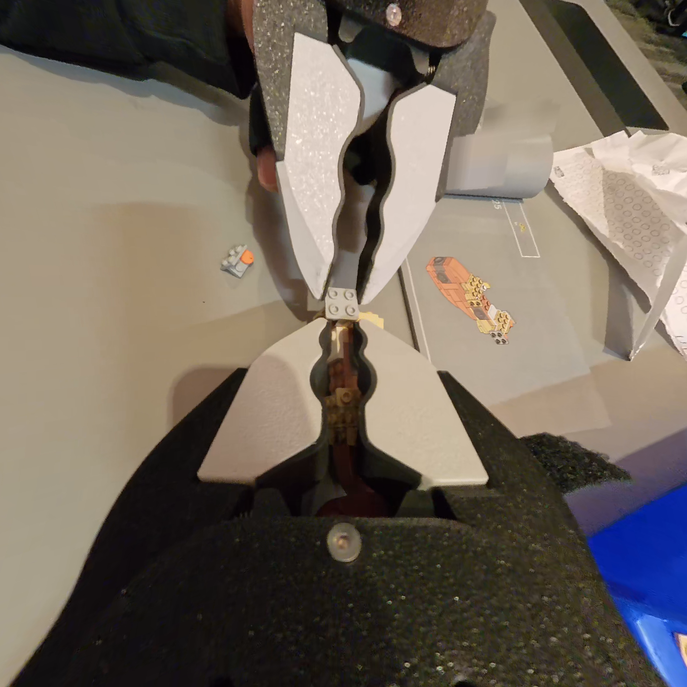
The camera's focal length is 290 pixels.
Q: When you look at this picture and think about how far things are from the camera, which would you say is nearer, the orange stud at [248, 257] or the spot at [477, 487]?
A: It looks like the spot at [477, 487] is nearer.
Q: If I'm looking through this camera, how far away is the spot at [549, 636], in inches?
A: About 1.6in.
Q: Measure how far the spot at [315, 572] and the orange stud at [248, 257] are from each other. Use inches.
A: Best guess: 6.3in.
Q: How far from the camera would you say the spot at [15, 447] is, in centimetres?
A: Roughly 12.4cm from the viewpoint.
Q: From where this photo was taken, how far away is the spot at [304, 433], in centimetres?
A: Roughly 7.3cm from the viewpoint.
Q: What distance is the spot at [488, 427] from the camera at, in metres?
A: About 0.076m from the camera.
